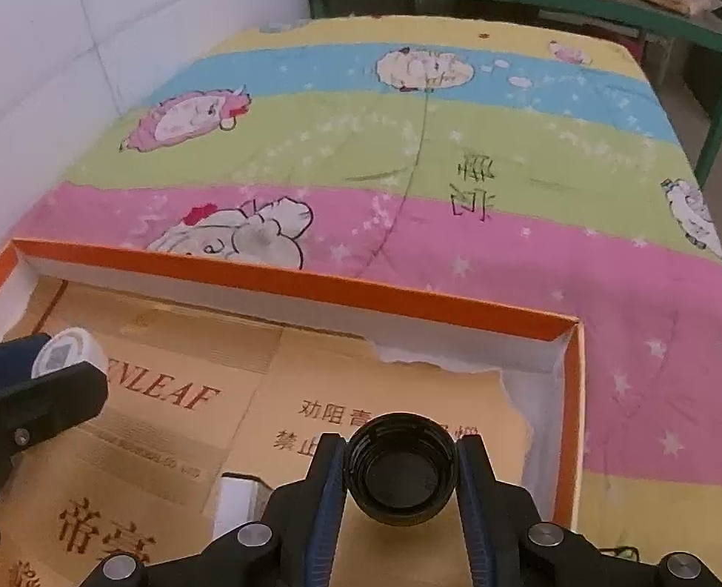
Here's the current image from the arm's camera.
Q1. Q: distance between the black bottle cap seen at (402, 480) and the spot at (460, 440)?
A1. ~18 millimetres

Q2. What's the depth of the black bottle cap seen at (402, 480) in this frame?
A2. Roughly 109 millimetres.

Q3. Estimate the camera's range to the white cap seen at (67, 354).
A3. Its depth is about 136 millimetres.

